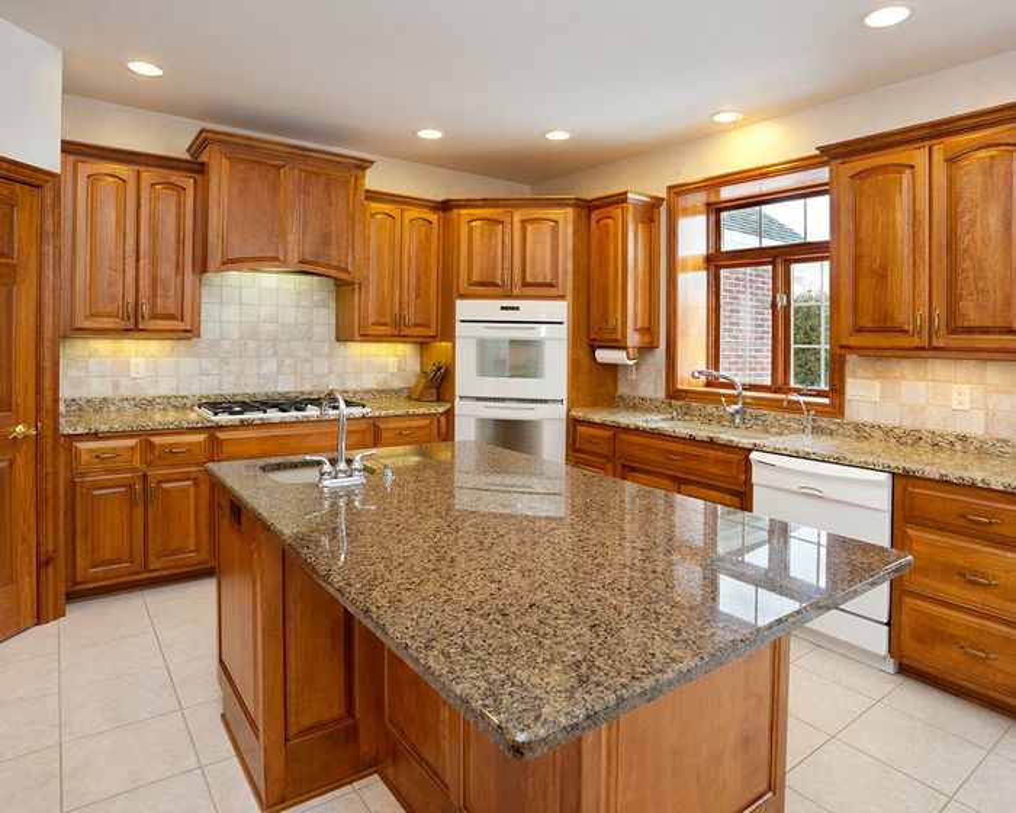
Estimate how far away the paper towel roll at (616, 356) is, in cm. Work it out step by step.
Endpoints: (593, 354), (637, 358)
True span ≈ 29.2 cm
Apparent span = √((637 − 593)² + (358 − 354)²) = 44 px
Focal length ≈ 680 px
Depth = focal length × true span ÷ apparent span = 680 × 29.2 ÷ 44 = 451.3 cm
